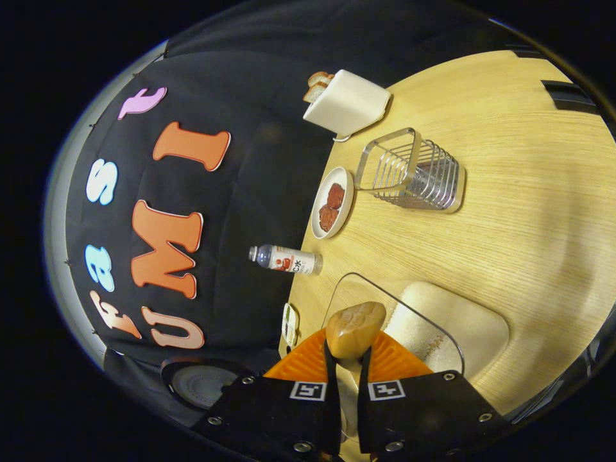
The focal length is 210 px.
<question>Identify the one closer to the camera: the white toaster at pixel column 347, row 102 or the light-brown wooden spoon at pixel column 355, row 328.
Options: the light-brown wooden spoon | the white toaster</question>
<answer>the light-brown wooden spoon</answer>
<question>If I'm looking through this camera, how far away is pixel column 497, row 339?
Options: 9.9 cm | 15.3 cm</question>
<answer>9.9 cm</answer>
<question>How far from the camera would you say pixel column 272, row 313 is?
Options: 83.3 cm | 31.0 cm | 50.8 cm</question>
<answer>83.3 cm</answer>
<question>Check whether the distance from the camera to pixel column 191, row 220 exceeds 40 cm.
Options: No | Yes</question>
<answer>Yes</answer>
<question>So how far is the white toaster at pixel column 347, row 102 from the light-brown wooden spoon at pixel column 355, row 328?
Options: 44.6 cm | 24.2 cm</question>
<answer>44.6 cm</answer>
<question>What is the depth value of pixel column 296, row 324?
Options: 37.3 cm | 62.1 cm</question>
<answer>62.1 cm</answer>
